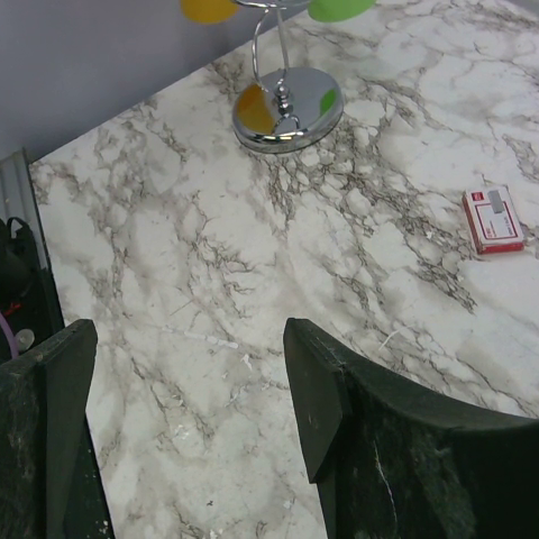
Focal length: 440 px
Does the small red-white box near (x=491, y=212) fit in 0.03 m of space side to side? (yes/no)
no
